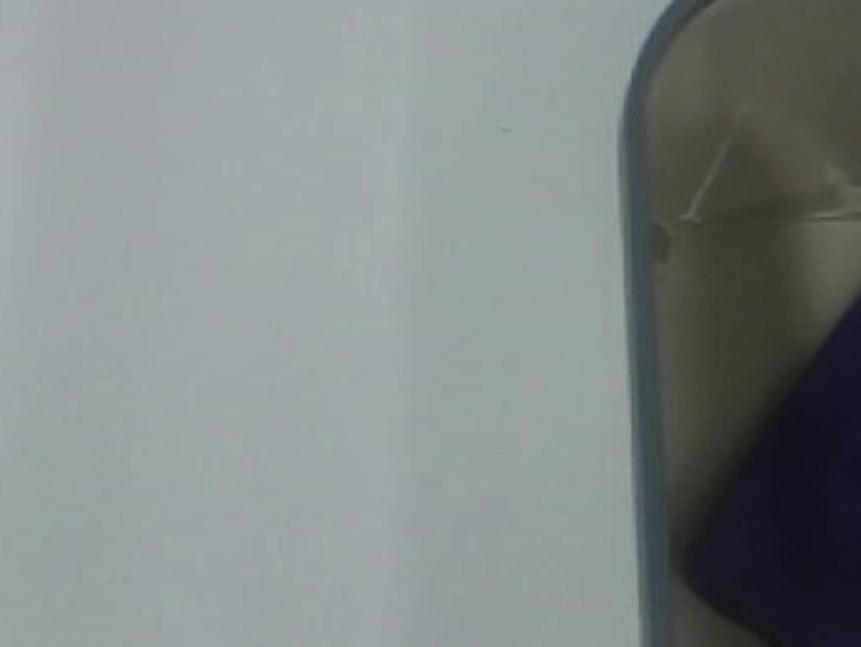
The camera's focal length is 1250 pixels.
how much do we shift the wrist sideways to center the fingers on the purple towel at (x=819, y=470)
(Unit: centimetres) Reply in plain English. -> 14.7 centimetres right, more or less.
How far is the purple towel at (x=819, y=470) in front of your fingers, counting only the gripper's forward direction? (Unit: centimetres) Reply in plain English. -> 25.6 centimetres forward.
